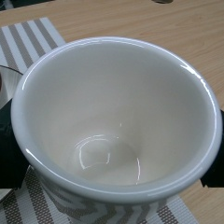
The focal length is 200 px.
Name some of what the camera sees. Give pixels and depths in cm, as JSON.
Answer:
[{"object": "white cup", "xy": [114, 121], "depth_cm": 12.0}]

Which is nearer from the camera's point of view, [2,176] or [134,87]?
[2,176]

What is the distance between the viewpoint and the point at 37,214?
0.162m

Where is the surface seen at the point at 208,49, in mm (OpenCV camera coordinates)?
(150, -97, 332)

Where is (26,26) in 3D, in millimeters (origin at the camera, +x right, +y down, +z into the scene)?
(-148, -148, 338)

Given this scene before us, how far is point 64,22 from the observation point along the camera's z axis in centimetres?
35.3

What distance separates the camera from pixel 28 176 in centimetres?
18.0

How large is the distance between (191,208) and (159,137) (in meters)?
0.112

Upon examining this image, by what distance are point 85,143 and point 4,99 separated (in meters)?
0.081

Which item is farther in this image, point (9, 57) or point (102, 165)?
point (9, 57)

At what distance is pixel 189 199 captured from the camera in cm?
18.4

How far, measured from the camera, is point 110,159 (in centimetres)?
11.8

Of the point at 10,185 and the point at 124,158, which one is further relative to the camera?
the point at 124,158

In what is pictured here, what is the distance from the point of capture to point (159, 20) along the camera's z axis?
38.1 cm

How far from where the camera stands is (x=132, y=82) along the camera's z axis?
0.105m

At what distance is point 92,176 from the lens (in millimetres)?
111

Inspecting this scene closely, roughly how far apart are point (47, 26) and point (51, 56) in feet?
0.967

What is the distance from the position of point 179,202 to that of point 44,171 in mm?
157
